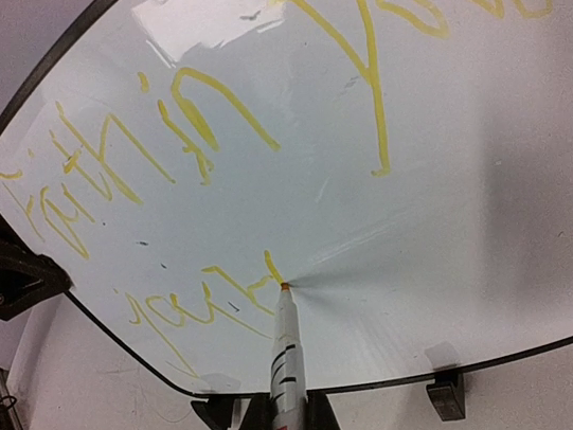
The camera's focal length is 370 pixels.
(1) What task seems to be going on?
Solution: Writing on a whiteboard
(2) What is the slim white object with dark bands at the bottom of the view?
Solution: It is a marker.
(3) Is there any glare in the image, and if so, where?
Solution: Yes, there is a bright patch of reflected light near the top left of the shiny white surface.
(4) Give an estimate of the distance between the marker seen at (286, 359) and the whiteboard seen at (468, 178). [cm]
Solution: 7.9cm
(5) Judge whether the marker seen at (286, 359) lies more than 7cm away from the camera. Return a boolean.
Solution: true
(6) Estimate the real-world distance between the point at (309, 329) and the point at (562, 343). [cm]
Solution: 13.6cm
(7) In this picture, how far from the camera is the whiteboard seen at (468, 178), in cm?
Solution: 10.5cm
